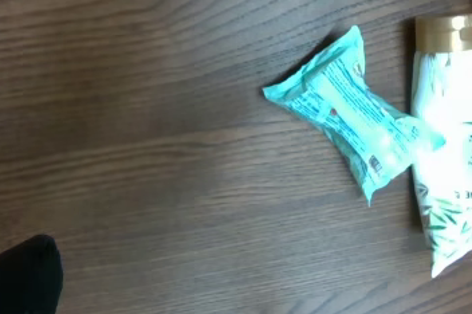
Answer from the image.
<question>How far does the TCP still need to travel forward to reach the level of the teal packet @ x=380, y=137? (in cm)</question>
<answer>21.4</answer>
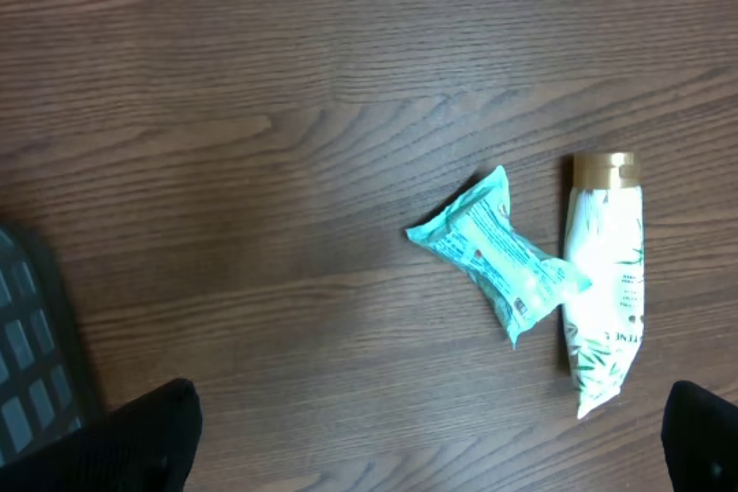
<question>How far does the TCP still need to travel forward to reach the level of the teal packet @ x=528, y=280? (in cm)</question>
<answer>21.5</answer>
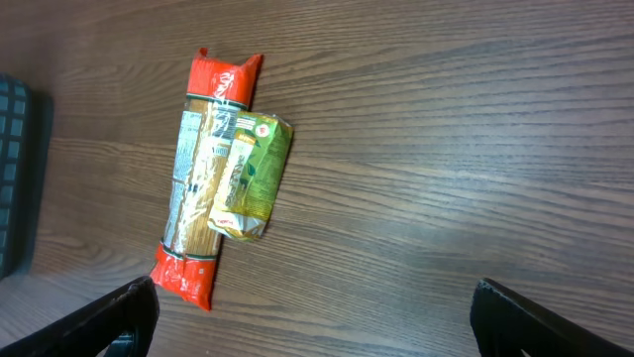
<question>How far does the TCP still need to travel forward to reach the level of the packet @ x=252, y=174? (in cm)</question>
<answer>23.5</answer>
